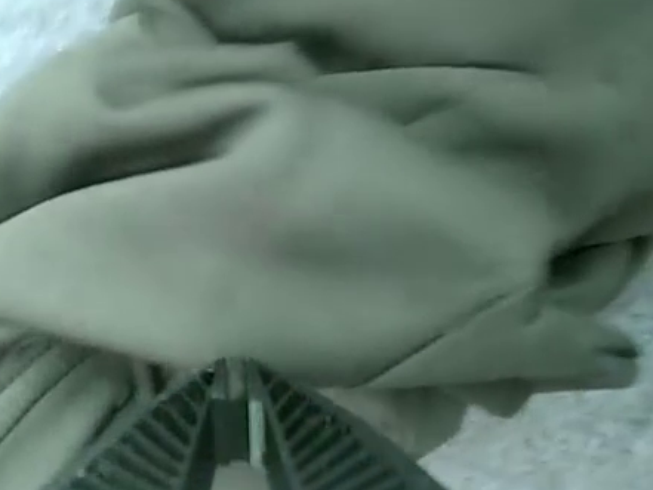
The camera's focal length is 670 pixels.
Let me know the depth of the surface at <427, 279>. (Unit: mm)
145 millimetres, roughly.
From the camera, how far is the surface at <213, 390> (mm)?
Somewhere near 127 millimetres.
What's the depth of the surface at <541, 163> in this frame (mm)?
Maybe 146 millimetres.
Please tell me the depth of the surface at <507, 212> as seen from the camera. (Unit: mm)
Close to 146 millimetres.
Is the surface at <495, 203> more distant from the camera than 280 millimetres?
No
Guess how far the surface at <237, 336> is from the lens. (Unit: mm)
Its depth is about 144 millimetres.
Estimate depth: the surface at <456, 234>. (Unit: mm)
Somewhere near 143 millimetres.
